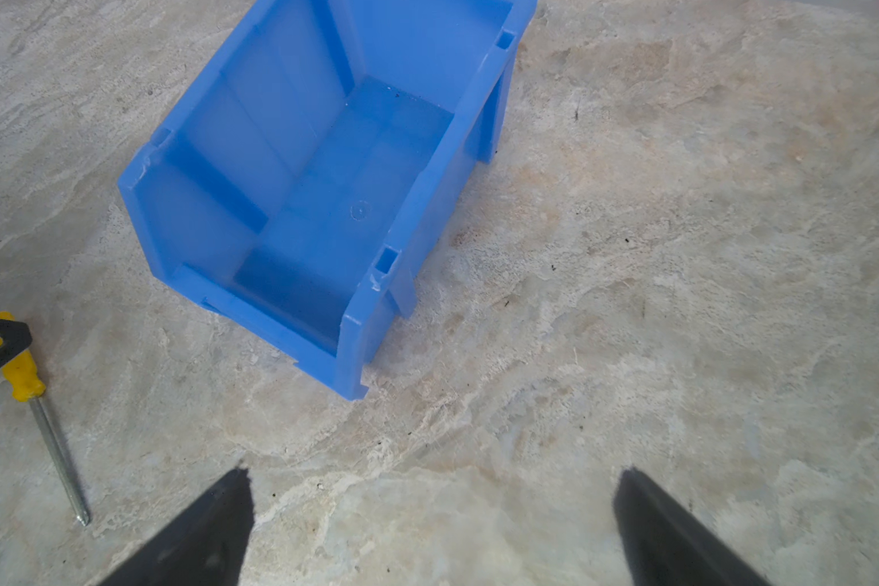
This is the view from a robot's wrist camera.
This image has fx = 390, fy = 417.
horizontal and vertical TCP correction for the blue bin @ <294, 181> (centimeters): left: 11.6 / up: 0.4
TCP lateral offset to the screwdriver @ <19, 370> (centimeters): left: 30.1
the screwdriver @ <19, 370> distance along gripper axis (centimeters): 15.9
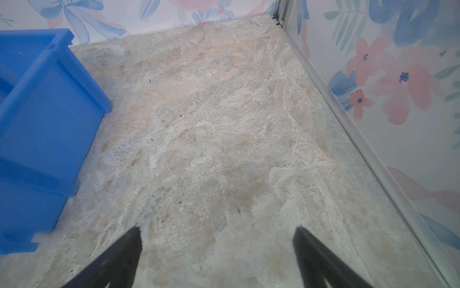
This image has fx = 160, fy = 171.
horizontal and vertical TCP correction for the blue bin @ <55, 104> (centimeters): left: 19.8 / up: 3.8
the blue bin @ <55, 104> distance along gripper axis (centimeters): 13.6
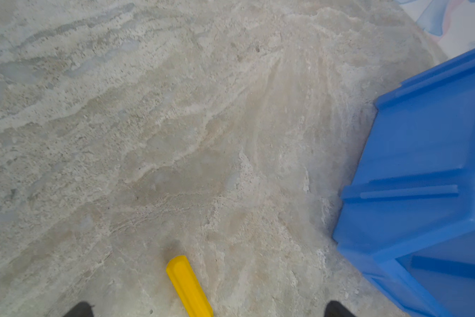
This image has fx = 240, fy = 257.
the screwdriver @ <179, 272> distance along gripper axis (centimeters): 6.5
